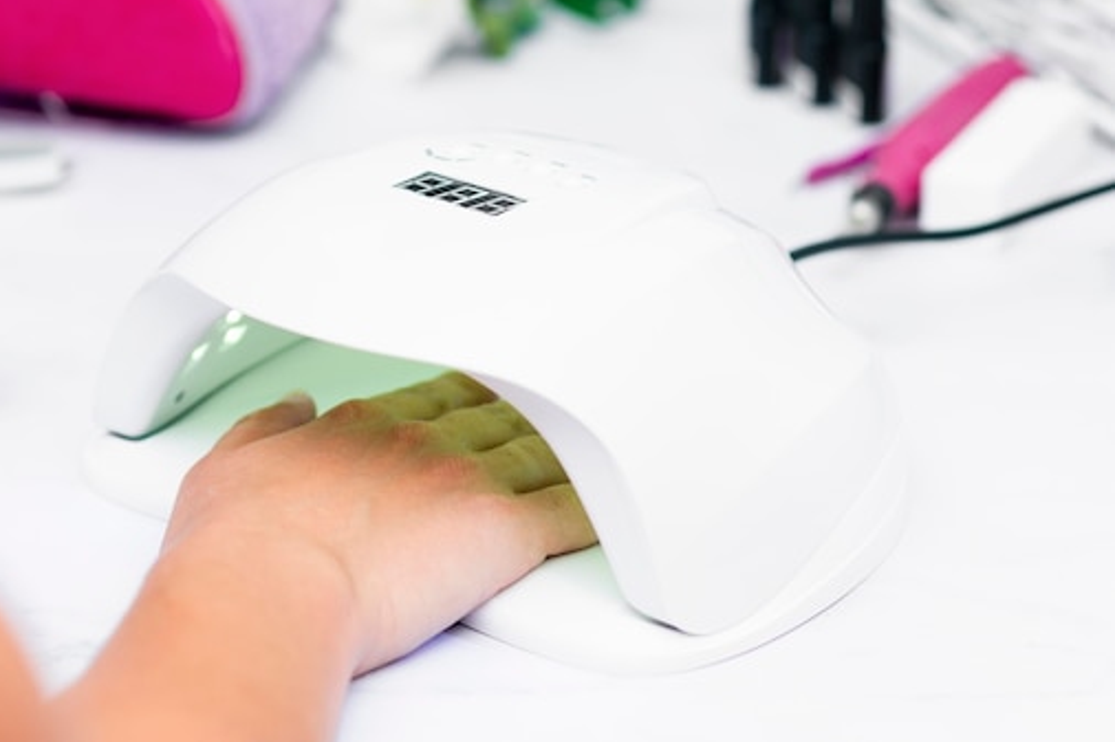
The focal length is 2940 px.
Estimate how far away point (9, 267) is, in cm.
99.9
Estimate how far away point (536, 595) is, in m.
0.751
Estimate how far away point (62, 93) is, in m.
1.157
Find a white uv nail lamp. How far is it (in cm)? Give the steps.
Position in the image: (576, 346)
Edges: (172, 260), (900, 492)
Apparent size = √((900 - 172)² + (492 - 260)²) = 764 px
True size ≈ 19.6 cm
Depth = focal length · true size / apparent size = 2940 · 19.6 / 764 = 75.4 cm
